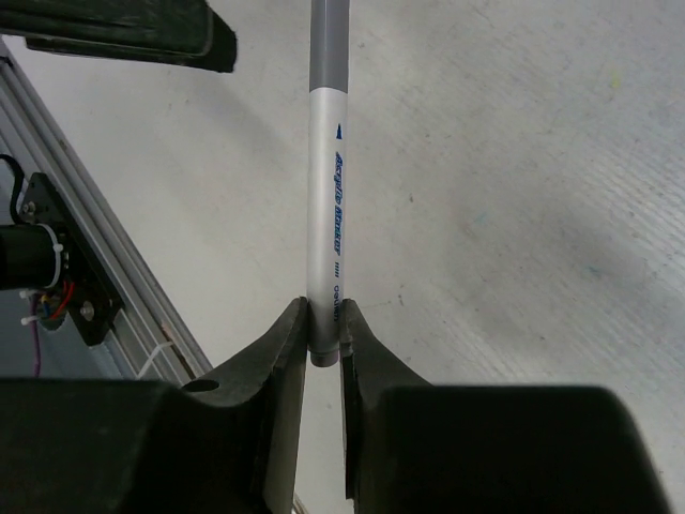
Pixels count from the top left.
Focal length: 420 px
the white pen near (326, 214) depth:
0.135 m
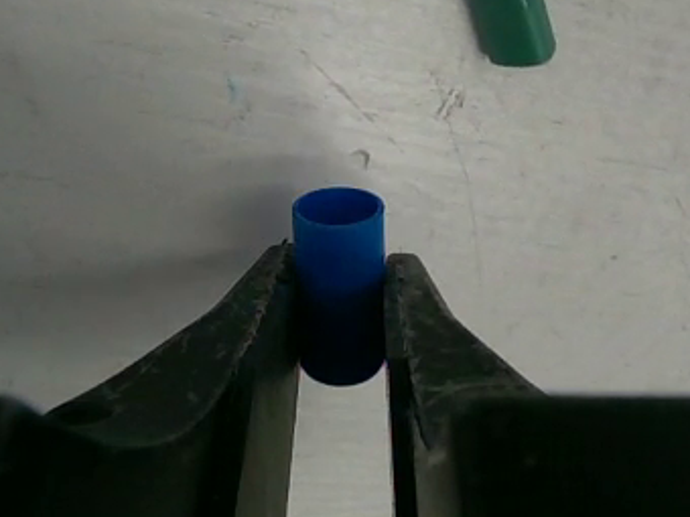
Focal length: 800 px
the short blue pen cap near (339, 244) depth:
0.124 m
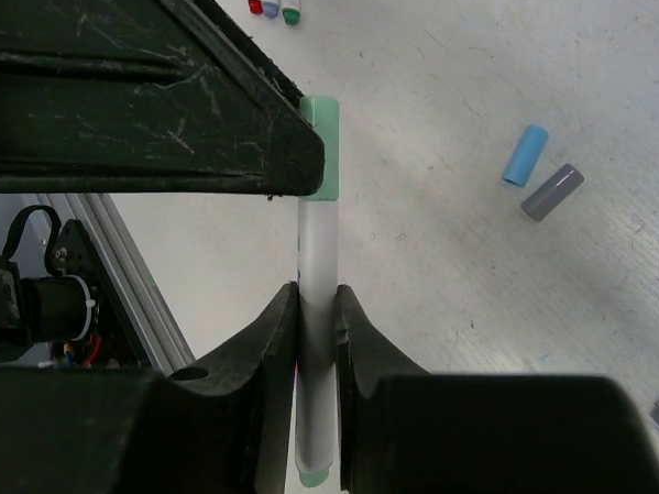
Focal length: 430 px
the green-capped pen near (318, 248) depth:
0.128 m
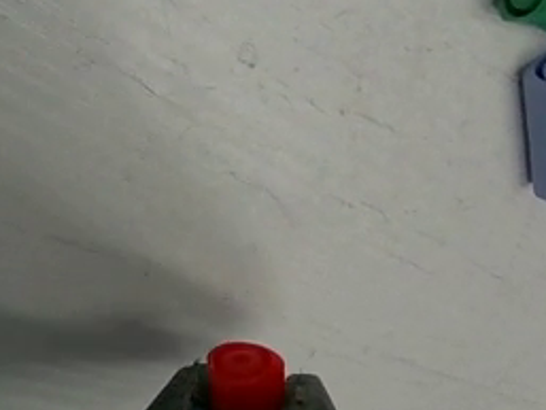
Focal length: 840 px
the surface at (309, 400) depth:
0.121 m
